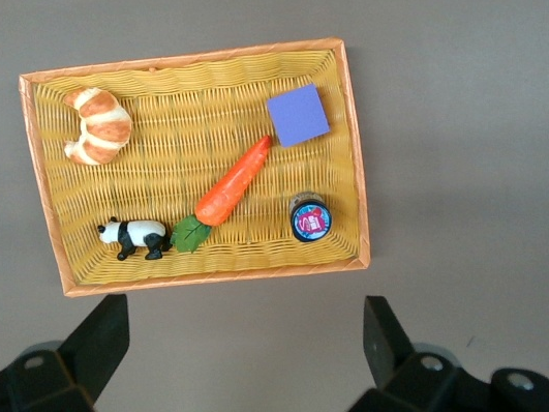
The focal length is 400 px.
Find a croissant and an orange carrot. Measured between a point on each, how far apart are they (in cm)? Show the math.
Croissant: at (105, 124), depth ~ 49.4 cm
Orange carrot: at (213, 209), depth ~ 51.5 cm
Gap across the image ~ 16.9 cm
Depth gap = 51.5 - 49.4 = 2.1 cm
Straight-line distance = sqrt(gap across the image**2 + depth gap**2) = sqrt(16.9**2 + 2.1**2) = 17.0 cm
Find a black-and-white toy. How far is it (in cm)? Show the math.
Pixel: (130, 233)
Opposite edges: (100, 239), (168, 239)
Size in pixels = 168 - 100 = 68 px
Physical size ~ 9.0 cm
Distance = focal length * physical size / size in pixels = 400 * 9.0 / 68 = 52.9 cm
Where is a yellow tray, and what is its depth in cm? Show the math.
Pixel: (197, 109)
Opposite edges: (39, 188), (360, 151)
Size in pixels = sqrt((360 - 39)**2 + (188 - 151)**2) = 323 px
Physical size ~ 39.6 cm
Distance = focal length * physical size / size in pixels = 400 * 39.6 / 323 = 49.0 cm
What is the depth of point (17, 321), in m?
0.579
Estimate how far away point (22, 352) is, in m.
0.584
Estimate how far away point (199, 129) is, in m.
0.542
